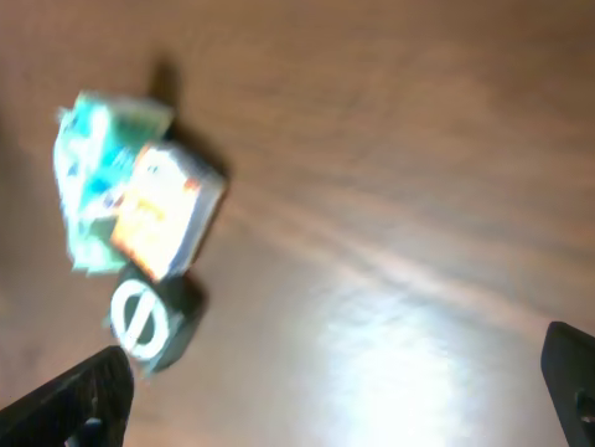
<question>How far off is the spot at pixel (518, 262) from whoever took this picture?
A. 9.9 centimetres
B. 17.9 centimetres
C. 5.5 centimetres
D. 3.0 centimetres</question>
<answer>B. 17.9 centimetres</answer>
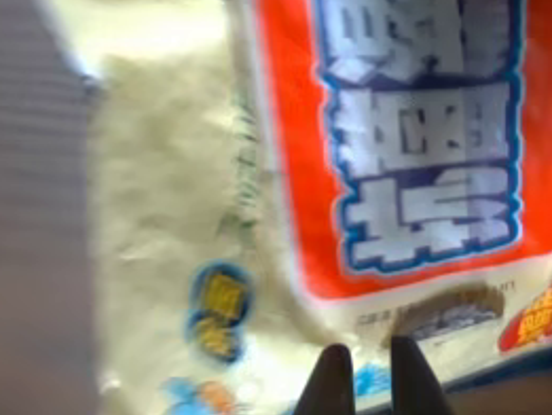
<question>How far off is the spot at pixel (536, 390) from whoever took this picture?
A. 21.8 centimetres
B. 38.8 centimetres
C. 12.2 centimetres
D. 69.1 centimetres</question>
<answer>A. 21.8 centimetres</answer>
